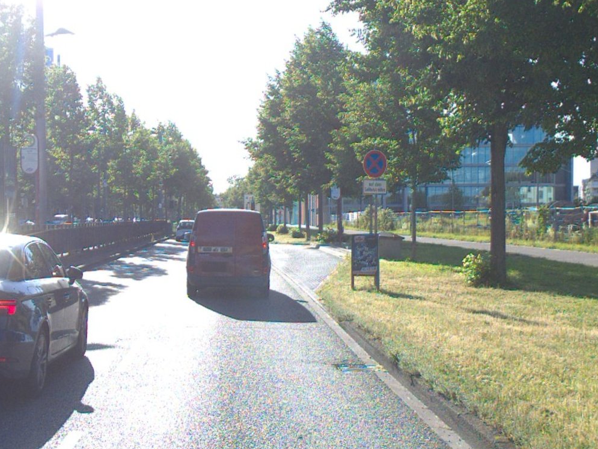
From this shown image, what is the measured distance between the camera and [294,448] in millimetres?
6721

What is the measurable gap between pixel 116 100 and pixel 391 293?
27300 millimetres

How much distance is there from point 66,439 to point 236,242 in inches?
492

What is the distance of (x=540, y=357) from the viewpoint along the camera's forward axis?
32.3ft

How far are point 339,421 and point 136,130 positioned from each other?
46132mm

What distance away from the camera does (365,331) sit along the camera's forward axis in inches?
521

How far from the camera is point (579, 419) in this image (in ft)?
22.9

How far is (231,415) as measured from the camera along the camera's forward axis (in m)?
7.94

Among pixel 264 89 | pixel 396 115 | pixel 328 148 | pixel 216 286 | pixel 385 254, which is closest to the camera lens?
pixel 216 286

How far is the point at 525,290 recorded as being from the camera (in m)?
21.8

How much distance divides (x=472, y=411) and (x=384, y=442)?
1.01 m

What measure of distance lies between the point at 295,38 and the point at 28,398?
190 feet

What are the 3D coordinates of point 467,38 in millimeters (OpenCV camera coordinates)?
(2663, -2813, 15594)

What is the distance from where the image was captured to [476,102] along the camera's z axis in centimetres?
2398

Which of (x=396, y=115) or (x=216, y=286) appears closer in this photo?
(x=216, y=286)

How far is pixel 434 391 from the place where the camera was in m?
8.87

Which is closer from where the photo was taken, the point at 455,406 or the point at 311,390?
the point at 455,406

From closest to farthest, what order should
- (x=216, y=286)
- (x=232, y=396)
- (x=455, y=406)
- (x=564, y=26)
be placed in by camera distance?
(x=455, y=406), (x=232, y=396), (x=564, y=26), (x=216, y=286)

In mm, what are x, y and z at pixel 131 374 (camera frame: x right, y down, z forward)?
(-1724, 1476, 9935)

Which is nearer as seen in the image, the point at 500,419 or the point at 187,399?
the point at 500,419

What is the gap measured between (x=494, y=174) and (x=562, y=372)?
15.9 metres

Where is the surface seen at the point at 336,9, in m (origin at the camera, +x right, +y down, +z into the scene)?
(0.99, -5.35, 25.53)

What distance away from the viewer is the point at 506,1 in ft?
54.9
